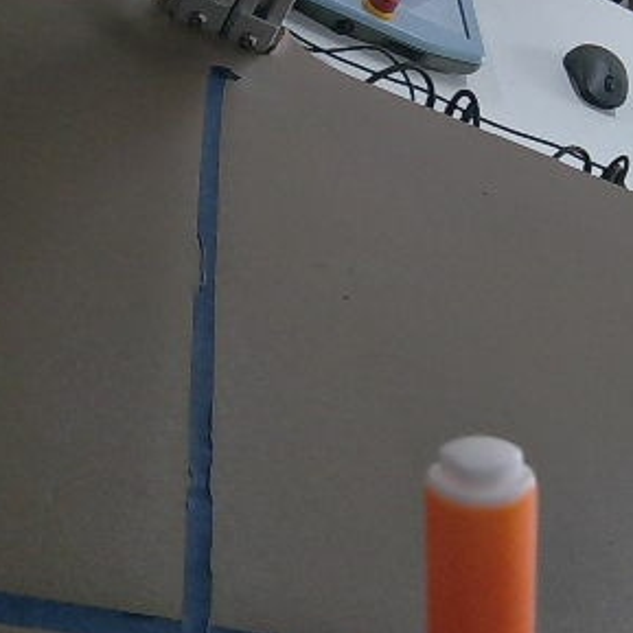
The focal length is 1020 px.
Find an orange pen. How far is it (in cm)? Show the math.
Location: (480, 487)
Endpoints: (428, 579), (535, 579)
Span in pixels = 535 - 428 = 107 px
Actual span ≈ 1.5 cm
Depth = focal length × actual span / span in pixels = 1020 × 1.5 / 107 = 14.3 cm
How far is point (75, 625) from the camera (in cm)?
32.0
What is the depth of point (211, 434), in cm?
40.3
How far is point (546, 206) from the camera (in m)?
0.690
